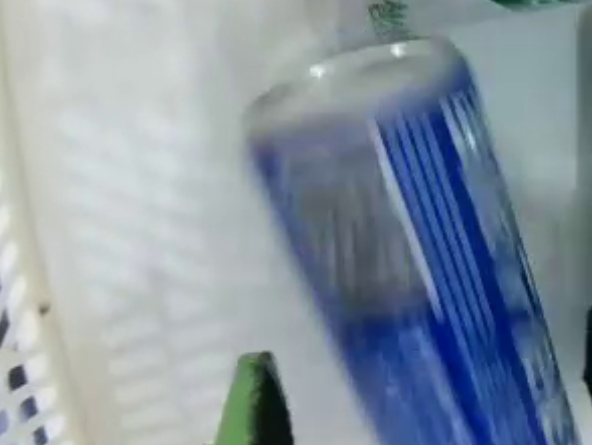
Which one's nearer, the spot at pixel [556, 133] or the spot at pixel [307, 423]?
the spot at pixel [556, 133]
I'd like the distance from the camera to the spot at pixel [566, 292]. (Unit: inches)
8.6 inches
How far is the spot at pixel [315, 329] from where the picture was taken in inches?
9.1 inches
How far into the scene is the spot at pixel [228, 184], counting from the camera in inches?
8.5 inches
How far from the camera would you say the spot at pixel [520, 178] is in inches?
8.2 inches
